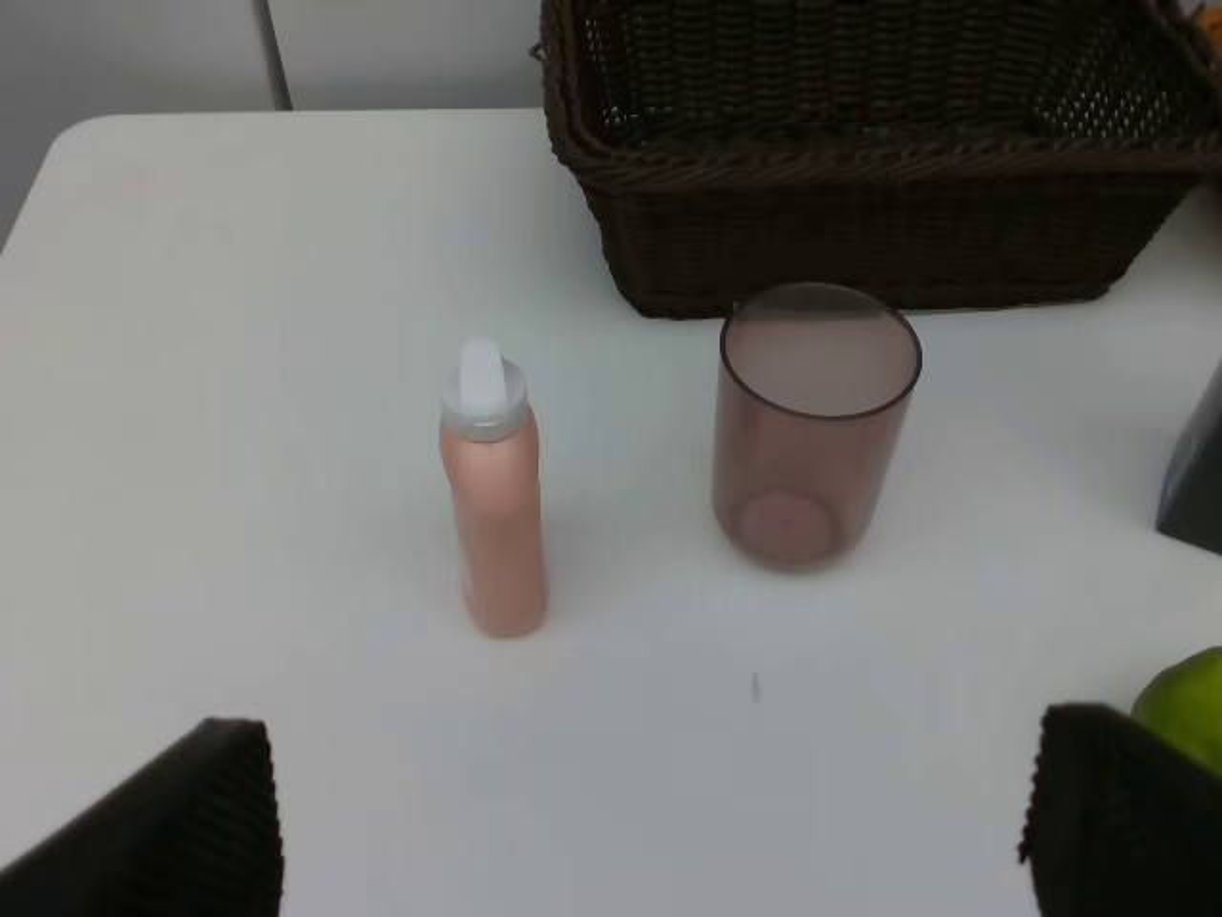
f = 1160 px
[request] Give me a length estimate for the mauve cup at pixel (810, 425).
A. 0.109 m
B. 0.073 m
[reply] A
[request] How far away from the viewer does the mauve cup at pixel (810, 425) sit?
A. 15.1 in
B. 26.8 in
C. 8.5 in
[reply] A
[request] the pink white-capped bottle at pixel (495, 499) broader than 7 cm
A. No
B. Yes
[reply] A
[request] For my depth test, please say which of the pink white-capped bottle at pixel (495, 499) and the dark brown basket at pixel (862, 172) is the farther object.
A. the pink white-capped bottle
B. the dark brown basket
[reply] B
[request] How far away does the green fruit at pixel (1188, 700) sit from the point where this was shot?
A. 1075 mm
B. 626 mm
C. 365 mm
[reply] C
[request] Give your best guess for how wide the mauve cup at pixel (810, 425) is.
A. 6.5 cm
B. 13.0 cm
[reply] A
